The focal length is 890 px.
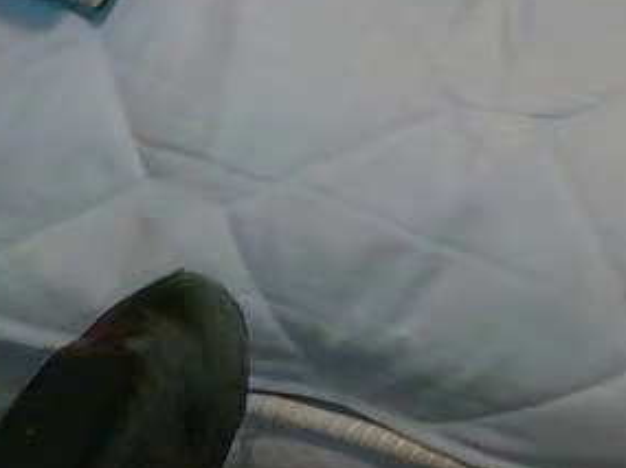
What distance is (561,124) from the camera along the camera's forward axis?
322mm

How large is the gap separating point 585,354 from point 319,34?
0.16 m

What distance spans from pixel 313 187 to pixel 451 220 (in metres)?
0.05

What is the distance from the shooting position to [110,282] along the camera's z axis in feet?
1.14

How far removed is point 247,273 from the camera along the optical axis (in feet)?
1.09

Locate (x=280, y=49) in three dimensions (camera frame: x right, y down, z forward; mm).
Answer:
(-12, -71, 353)

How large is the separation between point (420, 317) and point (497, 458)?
64mm

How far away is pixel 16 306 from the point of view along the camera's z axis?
36.4 cm

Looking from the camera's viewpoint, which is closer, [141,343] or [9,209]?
[141,343]

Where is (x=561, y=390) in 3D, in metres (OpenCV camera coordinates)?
(0.088, 0.056, 0.306)

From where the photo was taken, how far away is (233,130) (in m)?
0.34

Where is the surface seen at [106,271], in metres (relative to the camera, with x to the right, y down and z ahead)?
(-0.076, 0.014, 0.348)

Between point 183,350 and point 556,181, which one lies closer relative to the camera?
point 183,350

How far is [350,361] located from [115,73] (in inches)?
5.63

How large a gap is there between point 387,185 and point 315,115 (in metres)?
0.04

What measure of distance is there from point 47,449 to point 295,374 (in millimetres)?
277

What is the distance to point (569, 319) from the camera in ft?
0.99

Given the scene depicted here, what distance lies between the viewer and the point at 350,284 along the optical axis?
1.059ft

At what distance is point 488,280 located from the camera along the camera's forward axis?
1.019 ft

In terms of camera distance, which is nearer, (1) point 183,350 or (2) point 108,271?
(1) point 183,350

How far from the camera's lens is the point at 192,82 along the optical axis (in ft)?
1.15
